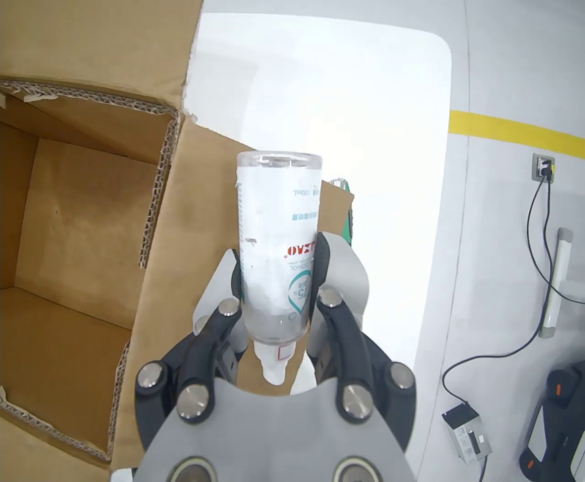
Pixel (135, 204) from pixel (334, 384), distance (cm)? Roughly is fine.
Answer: 31
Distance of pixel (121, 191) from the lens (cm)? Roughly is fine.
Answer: 27
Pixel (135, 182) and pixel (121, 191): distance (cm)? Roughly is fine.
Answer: 2
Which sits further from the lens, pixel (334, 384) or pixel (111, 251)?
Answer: pixel (111, 251)
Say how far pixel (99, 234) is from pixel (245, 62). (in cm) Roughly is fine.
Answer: 29
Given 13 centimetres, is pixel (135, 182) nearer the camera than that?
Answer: nope
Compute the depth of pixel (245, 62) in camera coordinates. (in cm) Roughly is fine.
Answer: 26
